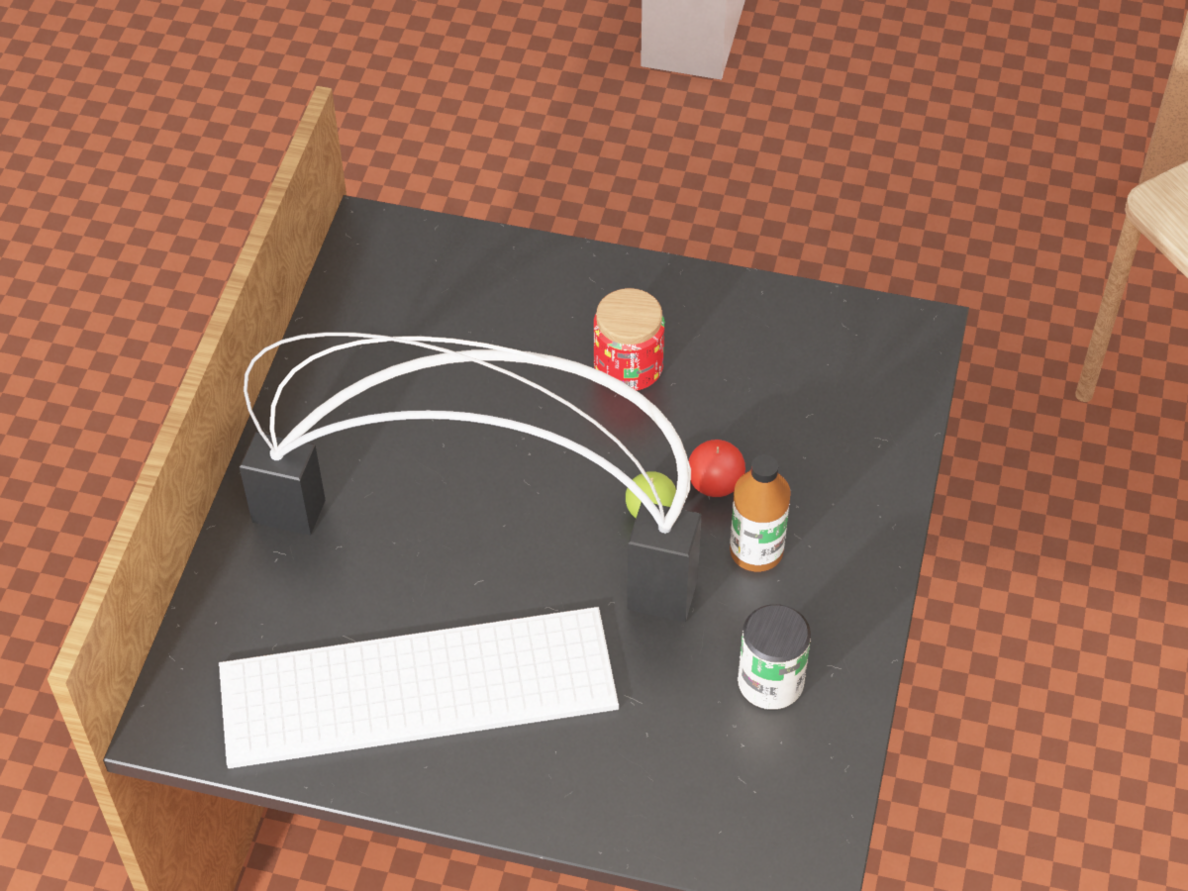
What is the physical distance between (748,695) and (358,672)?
437 mm

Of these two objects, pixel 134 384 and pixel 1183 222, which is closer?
pixel 1183 222

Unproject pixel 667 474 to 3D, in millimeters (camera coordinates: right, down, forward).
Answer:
(89, 35, 2601)

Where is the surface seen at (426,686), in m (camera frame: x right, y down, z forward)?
(-0.187, 0.269, 2.409)

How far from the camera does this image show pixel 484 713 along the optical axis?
2.388 metres

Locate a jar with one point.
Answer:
(630, 338)

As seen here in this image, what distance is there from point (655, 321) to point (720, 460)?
0.196 m

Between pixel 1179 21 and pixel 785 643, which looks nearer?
pixel 785 643

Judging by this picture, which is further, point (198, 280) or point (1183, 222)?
point (198, 280)

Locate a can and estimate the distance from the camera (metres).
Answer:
(773,656), 2.321 metres

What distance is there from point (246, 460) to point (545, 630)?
0.395 m

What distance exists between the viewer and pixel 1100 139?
3.848 metres

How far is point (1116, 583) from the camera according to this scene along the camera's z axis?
129.55 inches

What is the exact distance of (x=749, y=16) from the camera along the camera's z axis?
13.261ft

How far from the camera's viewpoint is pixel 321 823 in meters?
3.059

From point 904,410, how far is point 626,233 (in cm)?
115.9

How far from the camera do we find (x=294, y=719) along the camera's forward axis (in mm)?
2385

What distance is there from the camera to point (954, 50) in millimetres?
3984

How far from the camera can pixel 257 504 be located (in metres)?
2.524
